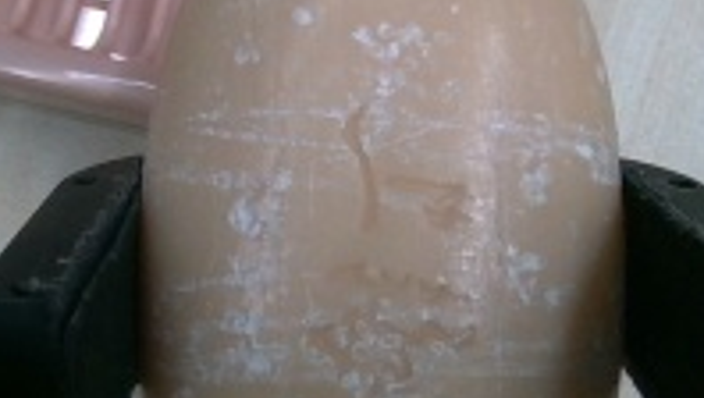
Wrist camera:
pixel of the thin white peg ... Thin white peg not visible
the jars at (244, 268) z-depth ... No jars visible
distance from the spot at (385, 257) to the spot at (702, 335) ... 3.2 cm
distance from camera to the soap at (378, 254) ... 7.4 cm
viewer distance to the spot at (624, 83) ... 16.4 cm
